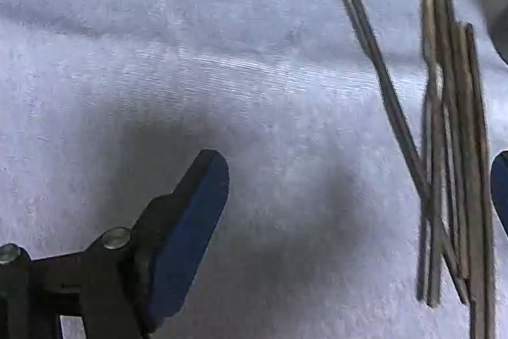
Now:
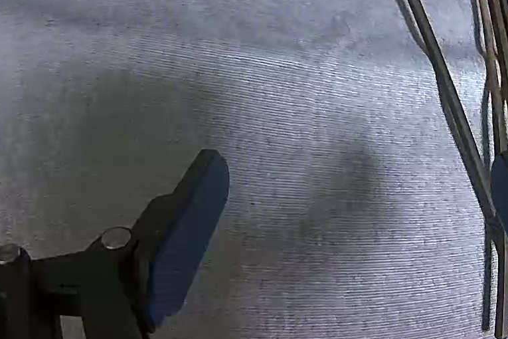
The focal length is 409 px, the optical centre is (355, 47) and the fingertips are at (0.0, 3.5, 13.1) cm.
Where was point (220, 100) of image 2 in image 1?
[192, 94]
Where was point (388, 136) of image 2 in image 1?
[333, 128]
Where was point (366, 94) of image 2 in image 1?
[314, 92]
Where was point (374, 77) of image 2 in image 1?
[322, 78]
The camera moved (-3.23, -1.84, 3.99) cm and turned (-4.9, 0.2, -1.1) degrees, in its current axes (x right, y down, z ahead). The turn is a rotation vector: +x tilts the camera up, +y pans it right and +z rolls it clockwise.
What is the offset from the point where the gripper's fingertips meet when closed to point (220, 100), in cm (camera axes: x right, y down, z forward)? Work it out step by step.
In image 1: (192, 94)
Lens distortion: large, but it mostly cancels out here
Without the rotation = (192, 94) rotated by (4.9, -0.2, 1.1) degrees = (191, 56)
Parallax in y = 56 - 100 = -44 px
Pixels from centre = 56 - 47 = 9 px
Depth = (focal length * move down - pixels from centre * move ahead) / parallax = (409 * (-1.84) - 9 * 3.99) / (-44) = (-752.56 - 35.91) / (-44) = -788.47 / (-44) = 17.9 cm
Right of the camera: about -6.2 cm
Down from the camera: about 2.4 cm
From the fingertips = (right, down, depth) - fingertips = (-6.2, 2.4, 17.9) - (0.0, 3.5, 13.1) = (-6.2, -1.1, 4.8) cm
Between the fingers? no
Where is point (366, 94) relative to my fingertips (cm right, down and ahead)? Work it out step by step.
In image 1: (314, 92)
Lens distortion: small
Without the rotation = (314, 92) rotated by (4.9, -0.2, 1.1) degrees = (312, 56)
Parallax in x = 312 - 366 = -54 px
Pixels from centre = 312 - 355 = -43 px
Depth = (focal length * move right - pixels from centre * move ahead) / parallax = (409 * (-3.23) - (-43) * 3.99) / (-54) = (-1321.07 - (-171.57)) / (-54) = -1149.5 / (-54) = 21.3 cm
Right of the camera = (x - centre x) * depth / focal length = (366 - 355) * 21.3 / 409 = 0.6 cm
Down from the camera = (y - centre y) * depth / focal length = (94 - 47) * 21.3 / 409 = 2.4 cm
From the fingertips = (right, down, depth) - fingertips = (0.6, 2.4, 21.3) - (0.0, 3.5, 13.1) = (0.6, -1.1, 8.2) cm
Between the fingers? no
